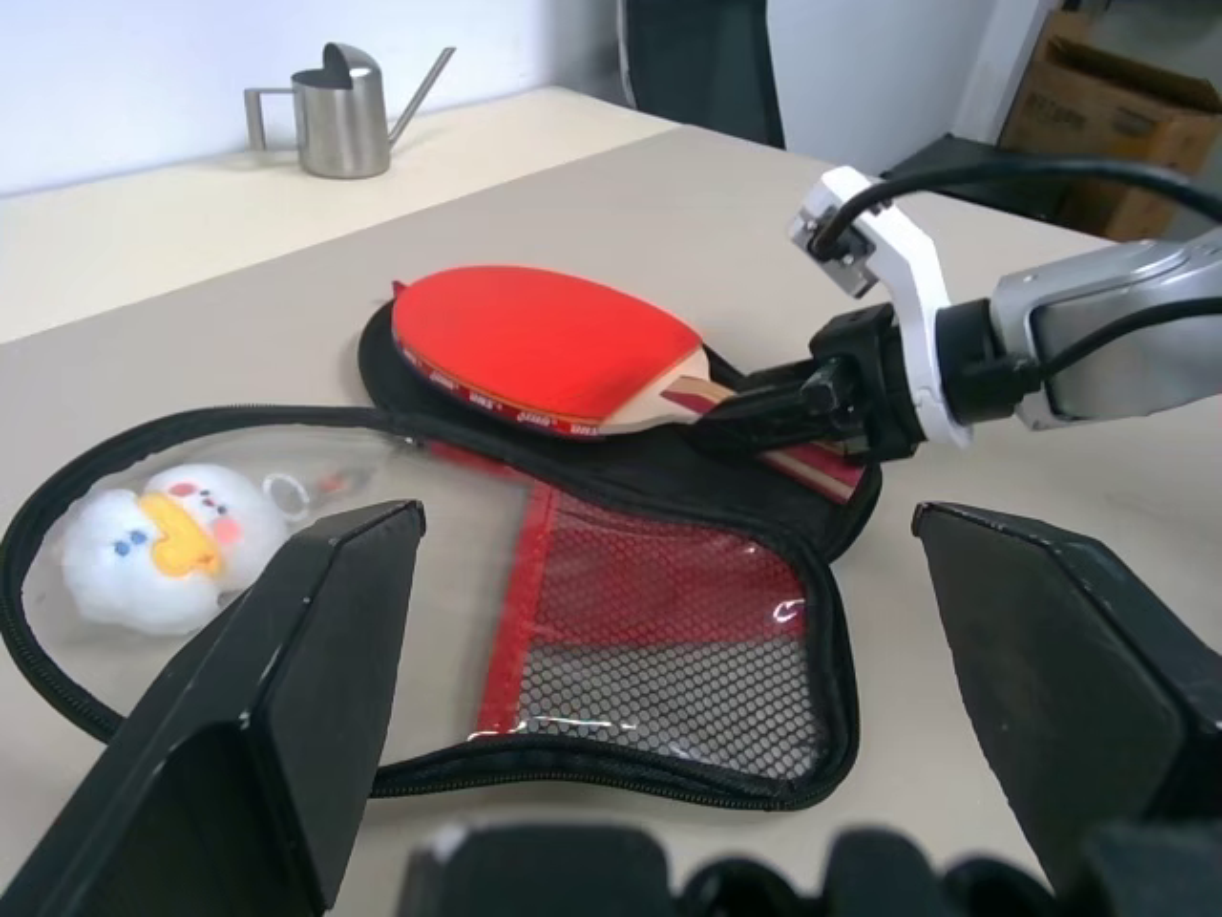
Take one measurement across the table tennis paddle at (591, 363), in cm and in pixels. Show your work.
True size: about 17.3 cm
Endpoints: (396, 303), (717, 402)
Apparent size = sqrt((717 - 396)^2 + (402 - 303)^2) = 336 px
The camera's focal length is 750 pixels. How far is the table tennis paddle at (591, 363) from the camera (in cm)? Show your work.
Distance = focal length * true size / apparent size = 750 * 17.3 / 336 = 38.6 cm
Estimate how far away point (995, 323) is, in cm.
27.2
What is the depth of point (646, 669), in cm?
26.1
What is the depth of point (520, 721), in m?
0.238
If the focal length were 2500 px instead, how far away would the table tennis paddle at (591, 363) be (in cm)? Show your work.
Distance = focal length * true size / apparent size = 2500 * 17.3 / 336 = 128.7 cm
